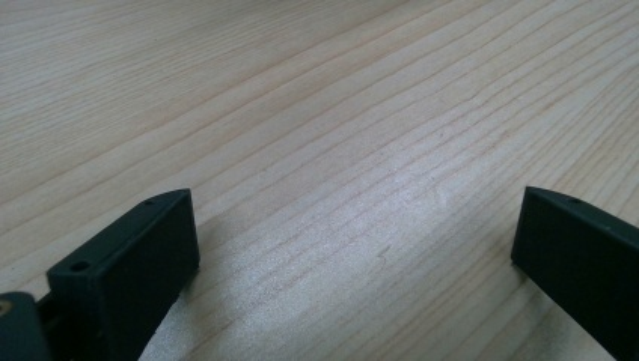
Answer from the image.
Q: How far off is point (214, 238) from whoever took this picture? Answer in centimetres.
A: ~13.3 centimetres.
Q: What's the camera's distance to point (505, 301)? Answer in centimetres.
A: ~12.4 centimetres.
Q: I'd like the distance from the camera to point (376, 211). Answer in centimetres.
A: ~14.0 centimetres.
